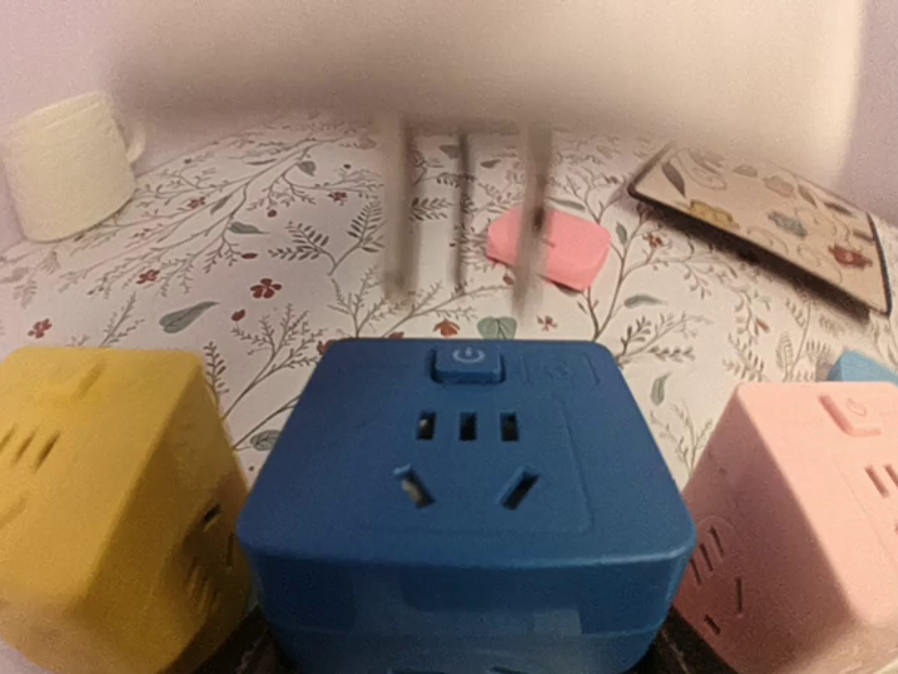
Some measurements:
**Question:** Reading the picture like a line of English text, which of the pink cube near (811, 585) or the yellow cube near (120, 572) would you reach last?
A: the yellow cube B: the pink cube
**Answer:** B: the pink cube

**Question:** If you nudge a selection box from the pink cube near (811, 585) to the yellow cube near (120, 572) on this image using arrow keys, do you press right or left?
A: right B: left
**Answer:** B: left

